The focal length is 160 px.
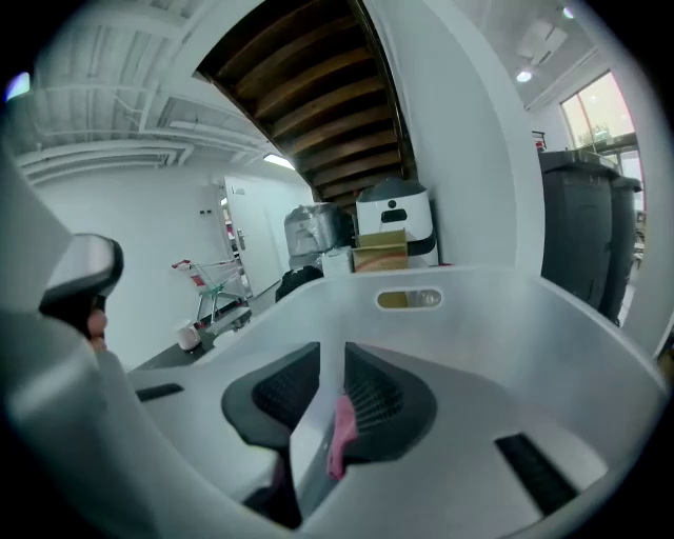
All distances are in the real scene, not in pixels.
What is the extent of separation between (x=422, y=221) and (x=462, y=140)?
566mm

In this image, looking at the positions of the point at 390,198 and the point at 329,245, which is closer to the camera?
the point at 390,198

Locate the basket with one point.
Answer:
(495, 316)

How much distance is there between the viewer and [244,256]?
232.3 centimetres

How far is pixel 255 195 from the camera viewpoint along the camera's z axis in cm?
261.3

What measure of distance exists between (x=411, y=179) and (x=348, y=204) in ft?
3.106

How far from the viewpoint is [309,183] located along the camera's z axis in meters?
2.005

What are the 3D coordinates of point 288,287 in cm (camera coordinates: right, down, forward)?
(-32.6, 16.0, 107.6)

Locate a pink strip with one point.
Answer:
[341,430]

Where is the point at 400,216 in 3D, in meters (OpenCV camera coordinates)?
(0.417, -0.309, 0.940)

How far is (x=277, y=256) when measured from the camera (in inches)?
124.13

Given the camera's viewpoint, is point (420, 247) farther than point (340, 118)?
No

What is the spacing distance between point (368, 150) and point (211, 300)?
109.87 inches

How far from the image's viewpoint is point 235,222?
2178mm

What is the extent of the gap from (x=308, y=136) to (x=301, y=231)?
1070 mm

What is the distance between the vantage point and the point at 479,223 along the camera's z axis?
0.432 meters

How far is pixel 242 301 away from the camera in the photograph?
228.8 cm

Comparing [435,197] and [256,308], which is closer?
[435,197]

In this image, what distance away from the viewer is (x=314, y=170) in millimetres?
1856
